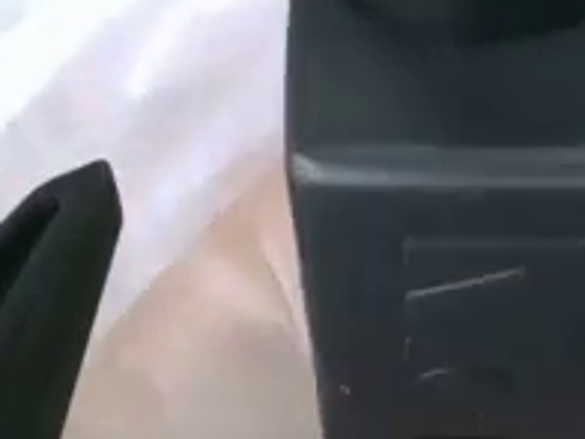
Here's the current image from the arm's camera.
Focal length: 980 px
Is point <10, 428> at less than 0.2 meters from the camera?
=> yep
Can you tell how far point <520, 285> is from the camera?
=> 85 millimeters
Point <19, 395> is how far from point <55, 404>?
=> 10 millimeters
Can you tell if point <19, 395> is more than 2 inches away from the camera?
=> yep
